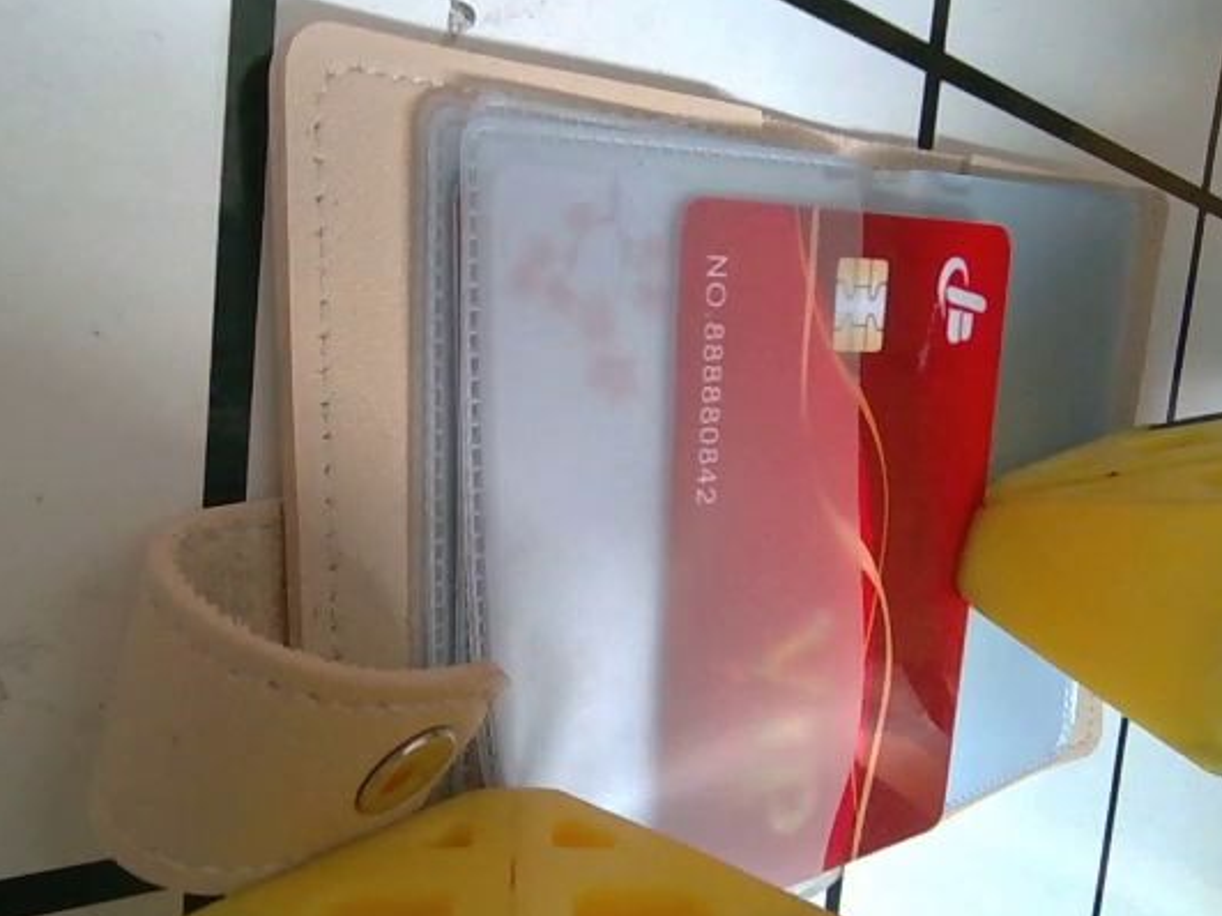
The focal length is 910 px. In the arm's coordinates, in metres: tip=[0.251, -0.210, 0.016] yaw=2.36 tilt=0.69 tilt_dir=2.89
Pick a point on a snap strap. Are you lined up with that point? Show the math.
Snap strap: at (254, 682)
Going straight down, the gripper lands at: (468, 803)
Error right in the picture ≈ -0.029 m
Error up in the picture ≈ 0.025 m
Picture right, in the arm's axes = (cos(yaw), sin(yaw)) = (cos(2.36), sin(2.36)) = (-0.710, 0.704)
Picture up, in the arm's axes = (-sin(yaw), cos(yaw)) = (-0.704, -0.710)
Move = error right × picture right + error up × picture up = -0.029 × (-0.710, 0.704) + 0.025 × (-0.704, -0.710) = (0.003, -0.038) m
Goal = tip + move = (0.251, -0.210) + (0.003, -0.038) = (0.254, -0.248) m
Length of the move = √(0.003² + (-0.038)²) = 0.038 m
Lined up (within 0.02 m)? 0.038 ≥ 0.02, so no
